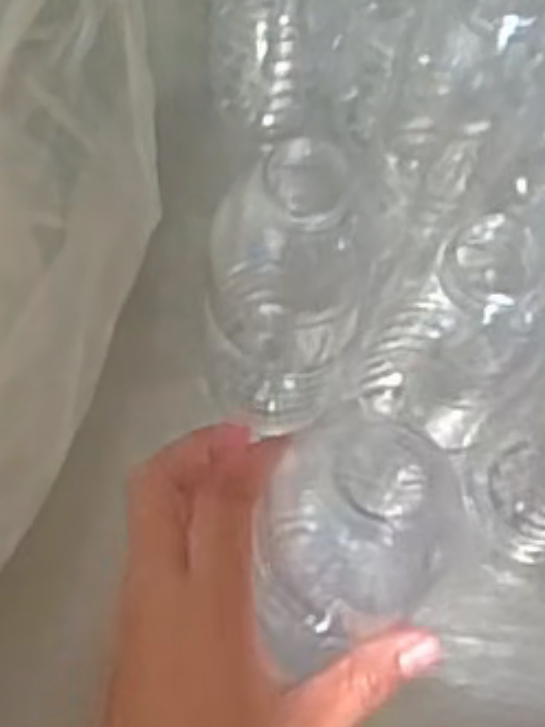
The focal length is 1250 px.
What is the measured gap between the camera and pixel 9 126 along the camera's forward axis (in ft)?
1.538

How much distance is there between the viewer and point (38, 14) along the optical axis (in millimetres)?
448

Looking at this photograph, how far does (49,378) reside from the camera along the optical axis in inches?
18.87

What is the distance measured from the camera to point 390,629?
425 millimetres

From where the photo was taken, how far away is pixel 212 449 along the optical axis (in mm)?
456

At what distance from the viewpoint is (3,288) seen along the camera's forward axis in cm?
48.4

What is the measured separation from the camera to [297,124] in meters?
0.607

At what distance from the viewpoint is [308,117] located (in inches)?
23.82

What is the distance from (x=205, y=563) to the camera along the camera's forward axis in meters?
0.411
